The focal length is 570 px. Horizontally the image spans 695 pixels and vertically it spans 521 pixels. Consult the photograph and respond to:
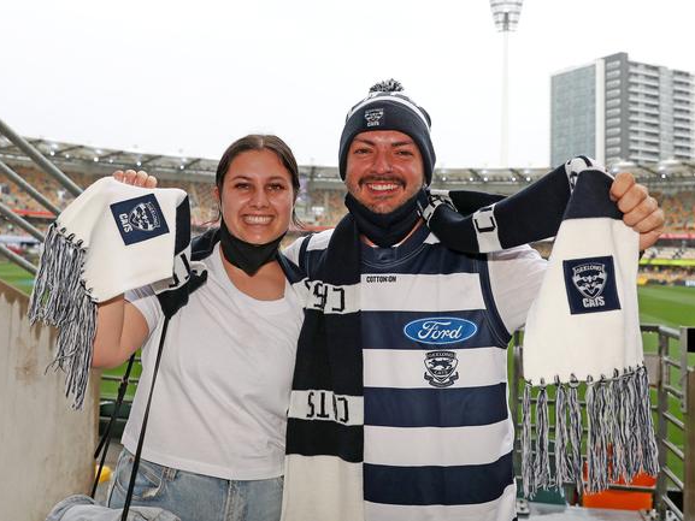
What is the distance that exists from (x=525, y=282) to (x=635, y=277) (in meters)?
0.34

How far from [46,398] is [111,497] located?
1.28 meters

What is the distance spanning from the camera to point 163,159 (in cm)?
2849

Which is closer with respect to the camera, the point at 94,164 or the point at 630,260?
the point at 630,260

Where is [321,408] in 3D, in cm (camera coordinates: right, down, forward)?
(-7, 40, 154)

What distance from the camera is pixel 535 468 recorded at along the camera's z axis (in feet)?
4.57

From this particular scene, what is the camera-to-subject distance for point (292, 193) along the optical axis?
1636 millimetres

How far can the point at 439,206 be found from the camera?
1.68 metres

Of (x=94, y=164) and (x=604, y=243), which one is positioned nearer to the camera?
(x=604, y=243)

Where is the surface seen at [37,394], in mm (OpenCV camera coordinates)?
(-1286, 556, 2401)

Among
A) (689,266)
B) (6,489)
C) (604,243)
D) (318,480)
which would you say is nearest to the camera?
(604,243)

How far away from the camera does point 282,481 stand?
1.50 metres

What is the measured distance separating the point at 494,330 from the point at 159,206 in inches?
37.5

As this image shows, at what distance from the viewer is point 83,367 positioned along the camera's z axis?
4.66 ft

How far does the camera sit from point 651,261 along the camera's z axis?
29.7 m

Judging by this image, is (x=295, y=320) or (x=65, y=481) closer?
(x=295, y=320)

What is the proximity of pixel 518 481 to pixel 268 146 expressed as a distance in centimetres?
299

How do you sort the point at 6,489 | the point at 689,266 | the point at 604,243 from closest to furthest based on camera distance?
the point at 604,243 → the point at 6,489 → the point at 689,266

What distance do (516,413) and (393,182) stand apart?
2.20 m

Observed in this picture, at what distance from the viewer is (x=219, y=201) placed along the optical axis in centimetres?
165

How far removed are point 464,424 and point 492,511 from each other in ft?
0.81

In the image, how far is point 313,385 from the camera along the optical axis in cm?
155

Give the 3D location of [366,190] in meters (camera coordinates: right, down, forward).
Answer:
(0.06, -0.20, 1.66)
